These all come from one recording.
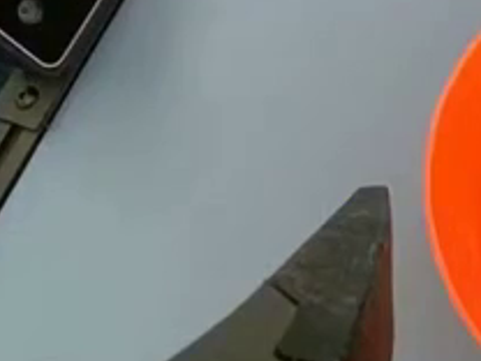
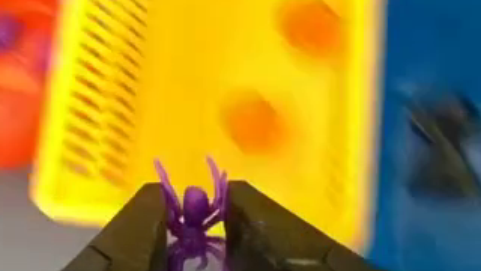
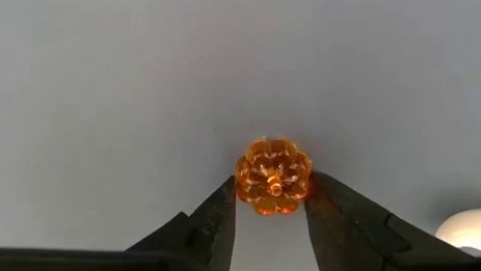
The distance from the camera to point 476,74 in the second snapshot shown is 20.7 centimetres.
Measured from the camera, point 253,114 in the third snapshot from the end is 24.5 centimetres away.
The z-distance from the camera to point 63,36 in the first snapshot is 26.5 centimetres.
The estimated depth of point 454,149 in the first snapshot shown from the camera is 17.5 centimetres.
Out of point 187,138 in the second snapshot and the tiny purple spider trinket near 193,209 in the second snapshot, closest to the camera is the tiny purple spider trinket near 193,209 in the second snapshot.
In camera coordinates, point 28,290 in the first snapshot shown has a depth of 25.4 centimetres.
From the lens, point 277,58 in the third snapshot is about 10.0 centimetres away.
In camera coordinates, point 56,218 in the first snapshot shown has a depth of 26.1 centimetres.
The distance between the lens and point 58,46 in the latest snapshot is 10.0 centimetres.
